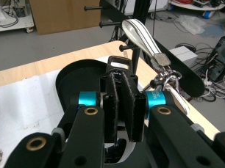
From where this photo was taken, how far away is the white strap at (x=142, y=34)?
18.9 cm
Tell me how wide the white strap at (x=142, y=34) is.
1.9 cm
